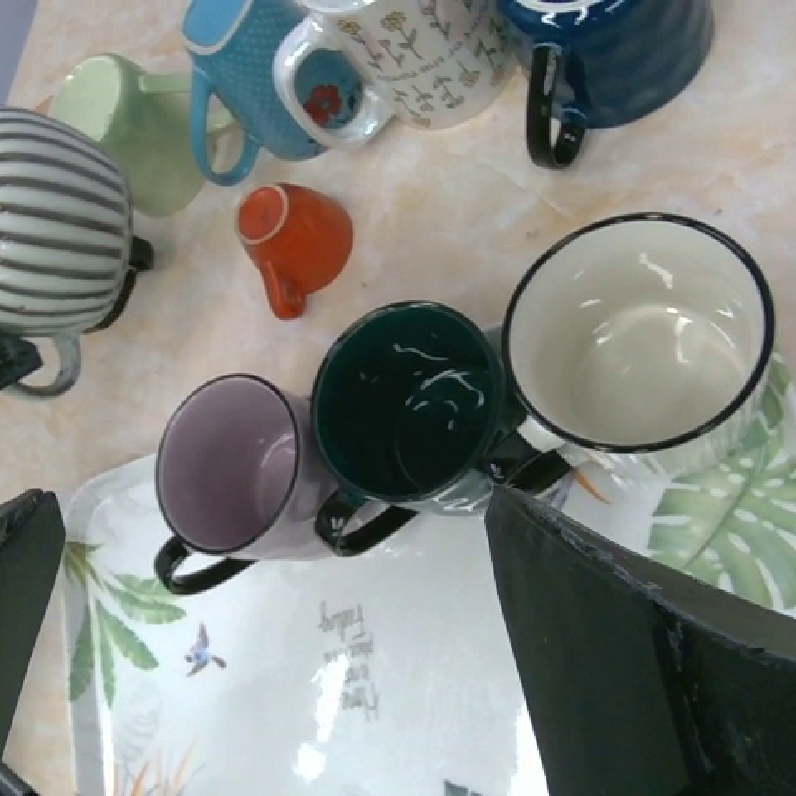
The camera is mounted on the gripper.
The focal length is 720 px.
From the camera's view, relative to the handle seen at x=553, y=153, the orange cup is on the left.
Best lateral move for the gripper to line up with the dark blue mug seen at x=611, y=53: right.
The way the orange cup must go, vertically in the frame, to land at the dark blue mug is up.
